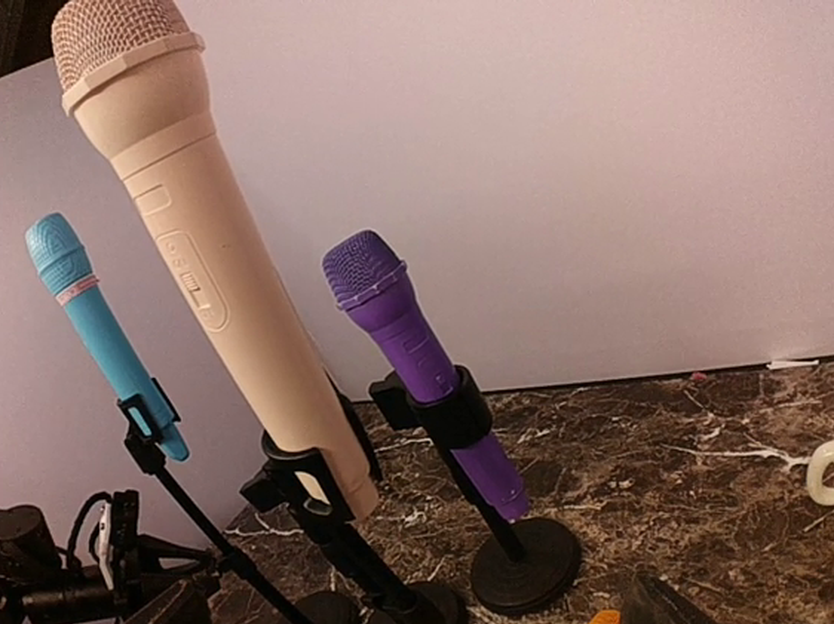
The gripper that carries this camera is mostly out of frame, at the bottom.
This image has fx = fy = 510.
Q1. left/right distance from the fingertips to the blue microphone at pixel (x=60, y=255)
A: 27.3 cm to the left
B: 27.3 cm to the right
A1. A

Q2. Is the purple microphone at pixel (x=365, y=274) left or right of the robot hand?
A: right
B: left
A2. B

Q3. How should I move, left or right, to get my gripper in line with the black stand at pixel (x=524, y=569)?
A: right
B: left
A3. A

Q4. In the gripper's camera frame: up or down to point at the blue microphone at pixel (x=60, y=255)?
A: up
B: down
A4. A

Q5. Tell me how much farther the gripper must advance to line up with the black stand at pixel (x=524, y=569).
A: 11.7 cm
B: 24.4 cm
C: 5.6 cm
D: 50.9 cm
A5. B

Q6. Need depth of the blue microphone at pixel (x=60, y=255) from the camera.
A: 31.6 cm
B: 20.9 cm
C: 13.9 cm
D: 9.2 cm
A6. A

